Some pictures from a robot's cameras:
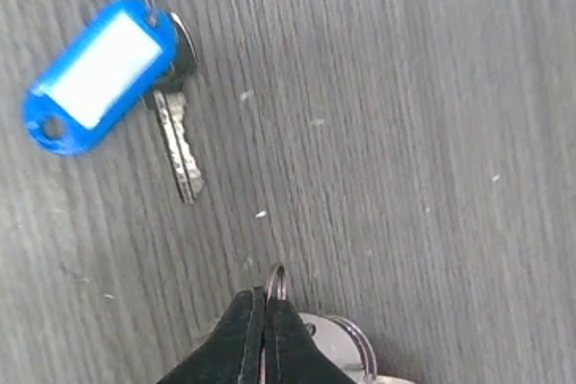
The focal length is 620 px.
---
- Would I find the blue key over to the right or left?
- left
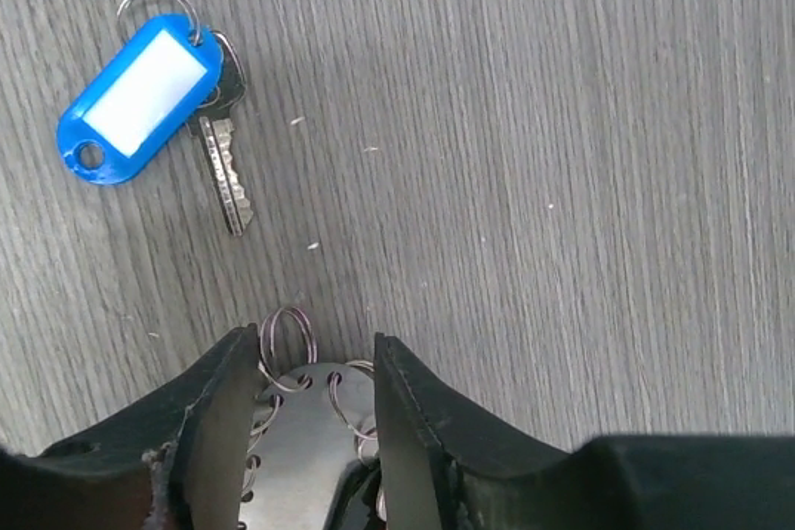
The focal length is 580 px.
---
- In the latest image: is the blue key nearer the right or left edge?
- left
